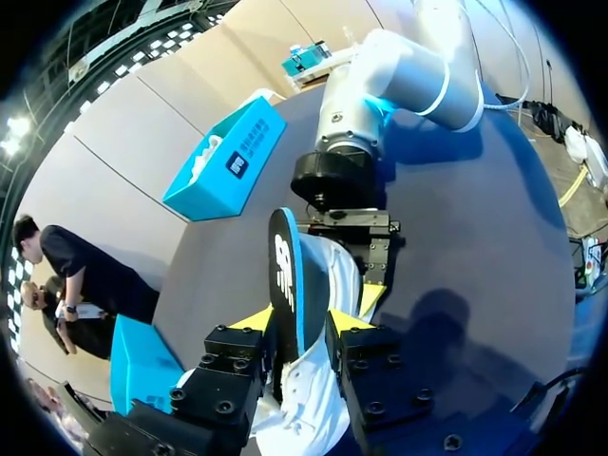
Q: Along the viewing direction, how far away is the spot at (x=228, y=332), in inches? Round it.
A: Around 3 inches.
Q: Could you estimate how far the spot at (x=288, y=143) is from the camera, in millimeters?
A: Roughly 525 millimeters from the viewpoint.
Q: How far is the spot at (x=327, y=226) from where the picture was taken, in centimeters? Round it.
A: About 23 centimeters from the camera.
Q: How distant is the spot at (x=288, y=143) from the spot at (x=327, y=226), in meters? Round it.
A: 0.39 meters
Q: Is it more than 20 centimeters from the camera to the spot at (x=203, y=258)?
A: yes
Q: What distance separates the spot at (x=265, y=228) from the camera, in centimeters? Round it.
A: Estimated at 39 centimeters.
